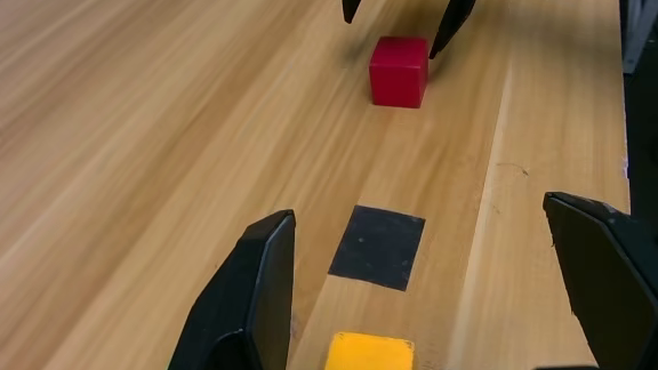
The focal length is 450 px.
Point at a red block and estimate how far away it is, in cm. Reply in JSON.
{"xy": [400, 62], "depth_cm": 34.9}
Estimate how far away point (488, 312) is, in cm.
26.1
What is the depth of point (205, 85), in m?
0.419
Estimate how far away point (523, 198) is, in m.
0.310
